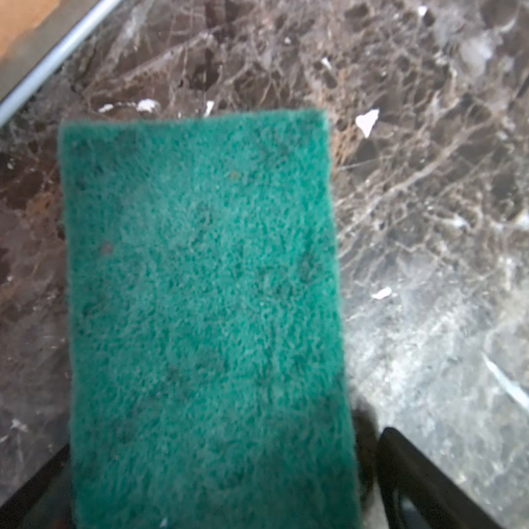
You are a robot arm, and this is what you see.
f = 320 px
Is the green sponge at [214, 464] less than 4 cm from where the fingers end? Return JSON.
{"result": true}
